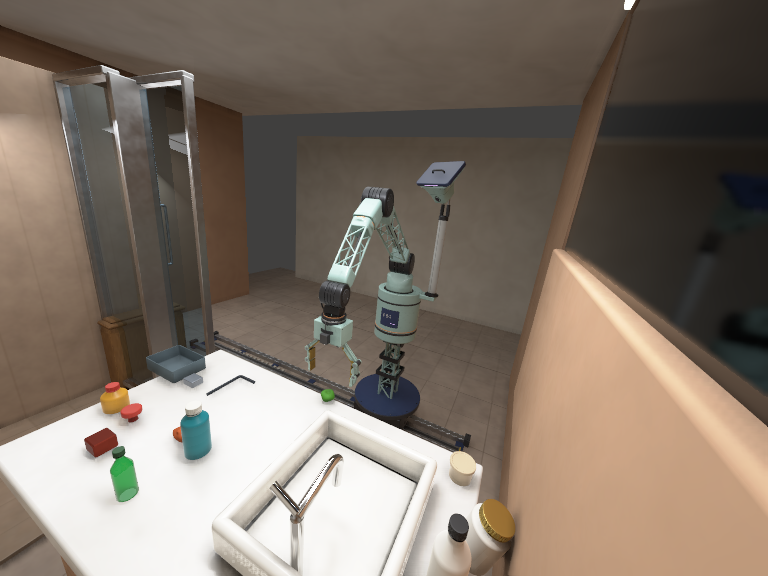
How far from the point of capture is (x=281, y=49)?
1961 millimetres

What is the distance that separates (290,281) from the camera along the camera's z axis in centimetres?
537.7

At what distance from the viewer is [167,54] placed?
2.230m

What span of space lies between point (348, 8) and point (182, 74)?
2.954 feet

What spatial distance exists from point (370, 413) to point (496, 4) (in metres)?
2.342

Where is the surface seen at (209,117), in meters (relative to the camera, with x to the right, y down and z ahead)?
(-2.109, -2.061, 3.432)

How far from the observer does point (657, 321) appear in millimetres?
312

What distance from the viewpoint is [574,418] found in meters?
0.396

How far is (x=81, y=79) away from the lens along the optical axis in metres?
1.581

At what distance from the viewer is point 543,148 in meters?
3.471

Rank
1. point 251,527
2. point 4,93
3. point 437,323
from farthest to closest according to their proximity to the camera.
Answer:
point 437,323 > point 4,93 > point 251,527

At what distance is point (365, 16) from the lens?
4.960 ft

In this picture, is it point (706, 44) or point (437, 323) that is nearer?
point (706, 44)

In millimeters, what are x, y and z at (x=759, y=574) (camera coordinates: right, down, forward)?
(160, 122, 121)

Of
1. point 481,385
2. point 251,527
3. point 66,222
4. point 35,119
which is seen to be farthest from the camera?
point 481,385

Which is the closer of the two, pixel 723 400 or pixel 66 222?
pixel 723 400

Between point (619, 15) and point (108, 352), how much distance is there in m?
3.714

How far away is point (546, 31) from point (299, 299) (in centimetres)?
404.6

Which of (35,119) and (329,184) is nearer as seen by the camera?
(35,119)

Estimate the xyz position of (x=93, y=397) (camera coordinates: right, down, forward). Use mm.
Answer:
(-2148, 810, 2099)

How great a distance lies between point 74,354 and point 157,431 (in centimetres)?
188.3

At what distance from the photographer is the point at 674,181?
348 millimetres

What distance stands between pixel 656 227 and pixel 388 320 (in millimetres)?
1519
